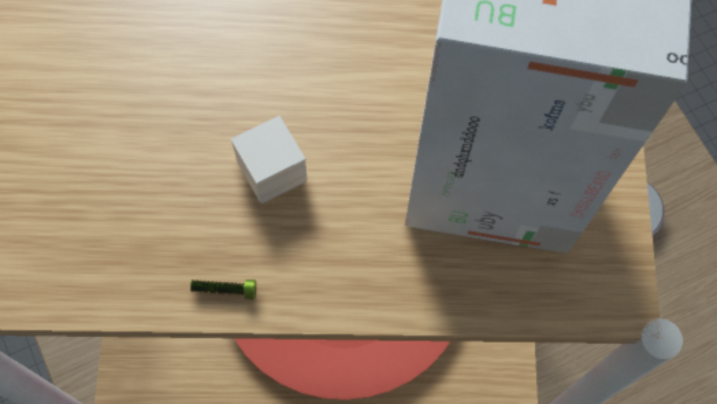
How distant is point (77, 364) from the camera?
0.997 meters

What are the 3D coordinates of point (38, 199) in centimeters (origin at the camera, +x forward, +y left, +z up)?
(43.7, 15.1, 0.1)

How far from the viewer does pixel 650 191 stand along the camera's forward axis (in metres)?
1.049

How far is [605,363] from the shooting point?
474 millimetres

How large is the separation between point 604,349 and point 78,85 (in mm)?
727

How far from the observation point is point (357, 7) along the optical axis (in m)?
0.481

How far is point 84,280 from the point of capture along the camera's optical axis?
16.62 inches

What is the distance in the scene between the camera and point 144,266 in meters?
0.425

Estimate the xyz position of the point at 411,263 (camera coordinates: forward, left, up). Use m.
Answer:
(0.427, -0.025, -0.029)

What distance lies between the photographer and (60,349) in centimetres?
100.3

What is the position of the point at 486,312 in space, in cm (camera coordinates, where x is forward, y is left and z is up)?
(41.8, -6.0, -5.2)

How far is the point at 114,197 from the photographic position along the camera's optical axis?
1.437ft

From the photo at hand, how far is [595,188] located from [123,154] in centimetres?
22.7

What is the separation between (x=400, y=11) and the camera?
481 millimetres
